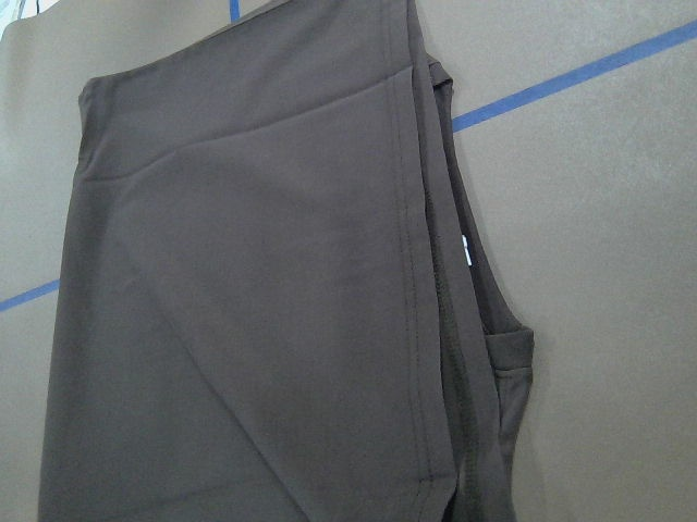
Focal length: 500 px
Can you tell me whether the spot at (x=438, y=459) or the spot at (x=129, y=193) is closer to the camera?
spot at (x=438, y=459)
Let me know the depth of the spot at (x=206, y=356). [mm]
343
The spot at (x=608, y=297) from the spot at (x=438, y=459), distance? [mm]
116
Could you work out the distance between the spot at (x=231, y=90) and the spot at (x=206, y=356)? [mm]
221
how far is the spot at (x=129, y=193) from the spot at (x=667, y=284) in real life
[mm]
404
